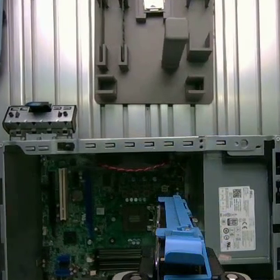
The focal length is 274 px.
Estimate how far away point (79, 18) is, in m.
0.482
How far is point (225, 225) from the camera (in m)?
0.328
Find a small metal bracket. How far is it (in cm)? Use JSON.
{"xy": [39, 119], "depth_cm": 34.7}
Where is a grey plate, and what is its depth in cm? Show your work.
Pixel: (148, 74)
Endpoints: (95, 43), (213, 43)
Size in pixels = 213 - 95 = 118 px
True size ~ 20.1 cm
Depth = focal length * true size / size in pixels = 274 * 20.1 / 118 = 46.7 cm
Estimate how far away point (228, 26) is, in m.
0.489
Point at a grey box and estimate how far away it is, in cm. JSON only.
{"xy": [213, 191], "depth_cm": 32.8}
